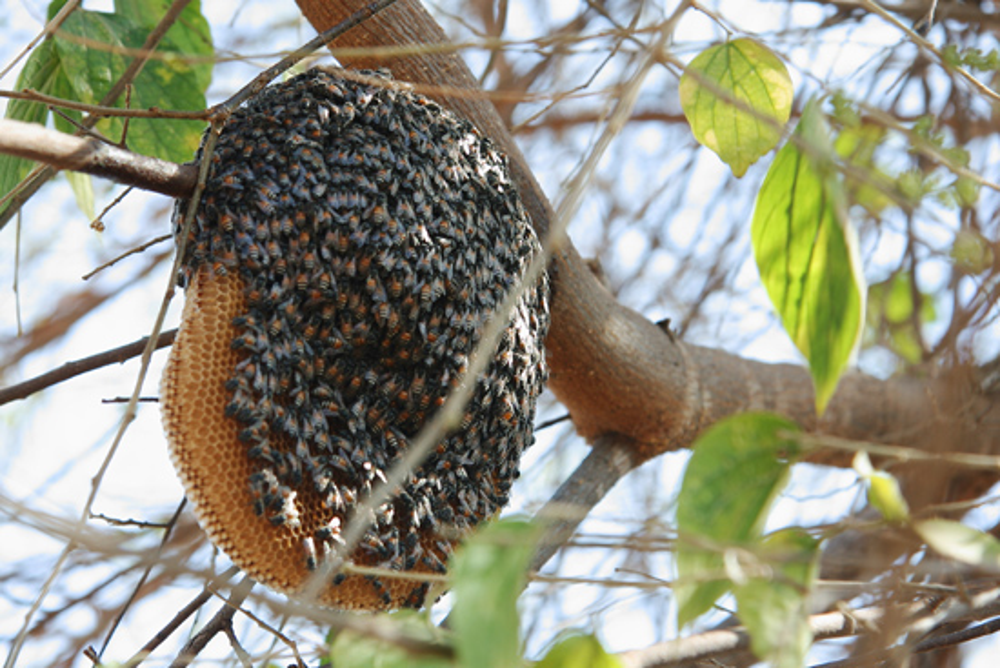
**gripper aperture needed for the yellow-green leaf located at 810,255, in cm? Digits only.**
3.1

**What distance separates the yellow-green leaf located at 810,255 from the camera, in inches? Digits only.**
17.6

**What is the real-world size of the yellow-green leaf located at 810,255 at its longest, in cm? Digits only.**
9.5

